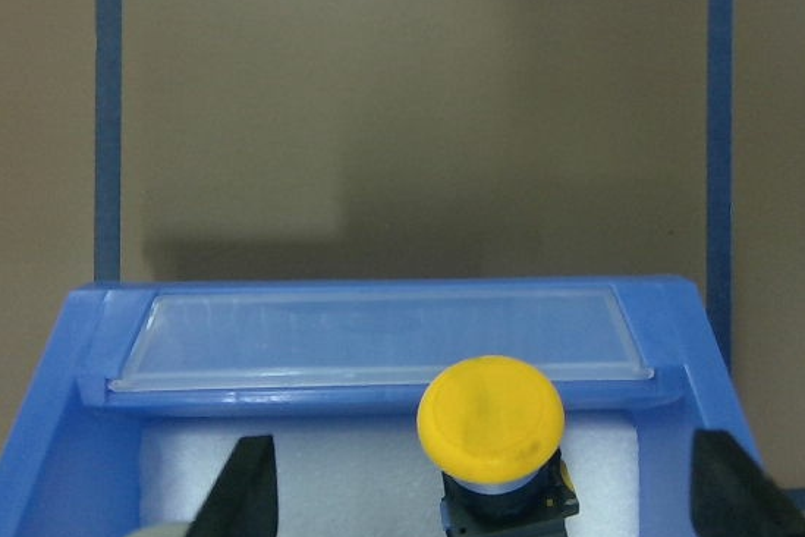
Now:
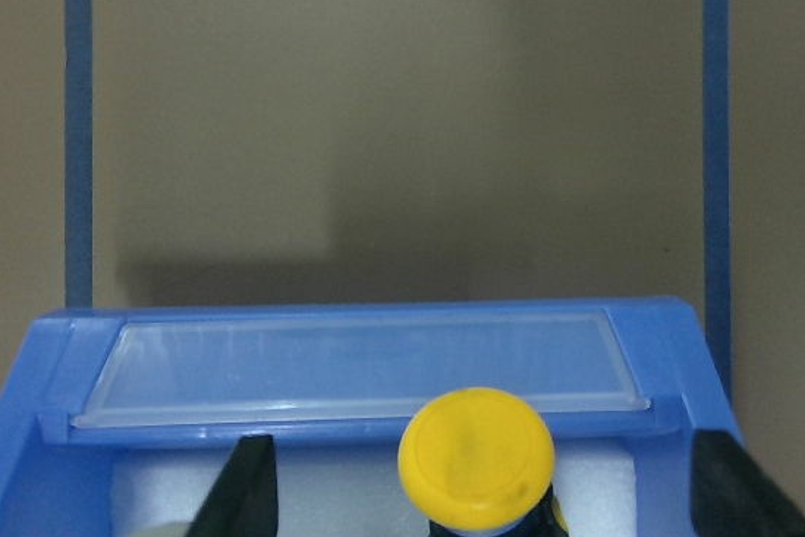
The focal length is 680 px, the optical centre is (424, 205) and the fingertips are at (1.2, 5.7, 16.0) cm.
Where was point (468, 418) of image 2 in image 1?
[483, 383]
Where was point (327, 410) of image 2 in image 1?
[349, 376]
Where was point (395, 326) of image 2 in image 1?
[412, 300]
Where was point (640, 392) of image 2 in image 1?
[644, 362]
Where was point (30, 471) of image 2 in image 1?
[69, 432]
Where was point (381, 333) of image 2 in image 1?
[400, 307]
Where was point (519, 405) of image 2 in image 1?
[531, 372]
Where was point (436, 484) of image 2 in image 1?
[453, 442]
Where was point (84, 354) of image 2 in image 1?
[119, 323]
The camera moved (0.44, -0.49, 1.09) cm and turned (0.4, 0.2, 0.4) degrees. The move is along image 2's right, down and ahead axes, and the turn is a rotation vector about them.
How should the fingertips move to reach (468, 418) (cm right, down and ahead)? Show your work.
Same point in image 1: (483, 383)
Lens distortion: small
With the camera's turn undone = (483, 383) rotated by (-0.4, -0.2, -0.4) degrees = (482, 388)
Shift in y = 388 - 418 = -30 px
Pixels from centre = 388 - 205 = 183 px
Depth = (focal length * move down - pixels from centre * move ahead) / shift = (680 * (-0.49) - 183 * 1.09) / (-30) = (-333.2 - 199.47) / (-30) = -532.67 / (-30) = 17.8 cm
Right of the camera = (x - centre x) * depth / focal length = (468 - 424) * 17.8 / 680 = 1.2 cm
Down from the camera = (y - centre y) * depth / focal length = (418 - 205) * 17.8 / 680 = 5.6 cm
From the fingertips = (right, down, depth) - fingertips = (1.2, 5.6, 17.8) - (1.2, 5.7, 16.0) = (0.0, -0.1, 1.8) cm
Would closing now pinch that exact spot? no
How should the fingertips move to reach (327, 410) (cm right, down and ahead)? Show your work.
Same point in image 1: (349, 376)
Lens distortion: small
With the camera's turn undone = (349, 376) rotated by (-0.4, -0.2, -0.4) degrees = (348, 382)
Shift in y = 382 - 410 = -28 px
Pixels from centre = 382 - 205 = 177 px
Depth = (focal length * move down - pixels from centre * move ahead) / shift = (680 * (-0.49) - 177 * 1.09) / (-28) = (-333.2 - 192.93) / (-28) = -526.13 / (-28) = 18.8 cm
Right of the camera = (x - centre x) * depth / focal length = (327 - 424) * 18.8 / 680 = -2.7 cm
Down from the camera = (y - centre y) * depth / focal length = (410 - 205) * 18.8 / 680 = 5.7 cm
From the fingertips = (right, down, depth) - fingertips = (-2.7, 5.7, 18.8) - (1.2, 5.7, 16.0) = (-3.9, 0.0, 2.8) cm
Would closing now pinch that exact spot? no
